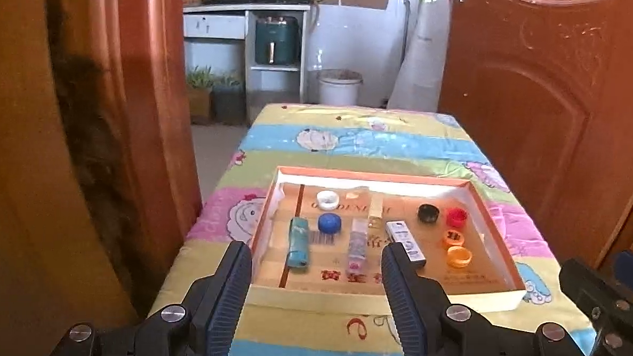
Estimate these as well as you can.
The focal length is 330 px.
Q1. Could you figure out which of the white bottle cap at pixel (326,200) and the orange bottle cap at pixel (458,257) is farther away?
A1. The white bottle cap

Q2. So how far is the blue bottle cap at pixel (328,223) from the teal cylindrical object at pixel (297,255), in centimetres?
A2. 7.2 centimetres

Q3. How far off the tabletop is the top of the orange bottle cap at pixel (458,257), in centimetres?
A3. 1.6 centimetres

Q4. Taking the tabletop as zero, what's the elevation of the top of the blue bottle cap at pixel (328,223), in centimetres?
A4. 1.6 centimetres

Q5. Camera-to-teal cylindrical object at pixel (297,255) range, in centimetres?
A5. 34.9 centimetres

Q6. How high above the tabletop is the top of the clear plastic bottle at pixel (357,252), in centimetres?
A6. 2.9 centimetres

